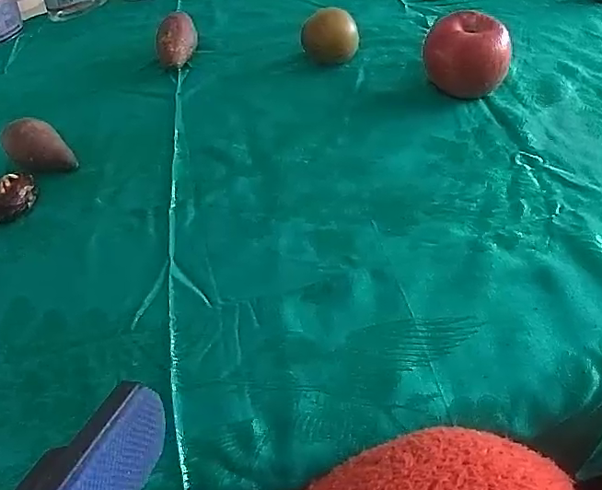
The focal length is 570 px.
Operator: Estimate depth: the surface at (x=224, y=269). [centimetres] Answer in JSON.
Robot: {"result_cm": 32.4}
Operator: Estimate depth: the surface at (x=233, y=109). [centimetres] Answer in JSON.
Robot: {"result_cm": 44.6}
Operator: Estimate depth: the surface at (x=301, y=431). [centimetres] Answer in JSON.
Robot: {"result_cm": 24.6}
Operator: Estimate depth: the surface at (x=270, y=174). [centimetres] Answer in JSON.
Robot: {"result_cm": 37.8}
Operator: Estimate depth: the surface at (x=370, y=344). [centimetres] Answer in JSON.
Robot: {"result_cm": 27.3}
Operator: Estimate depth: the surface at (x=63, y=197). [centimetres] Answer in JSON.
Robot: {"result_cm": 39.5}
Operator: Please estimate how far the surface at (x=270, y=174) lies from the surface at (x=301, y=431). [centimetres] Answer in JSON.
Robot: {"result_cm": 18.7}
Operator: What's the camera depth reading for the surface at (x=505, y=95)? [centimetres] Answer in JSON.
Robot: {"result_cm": 41.3}
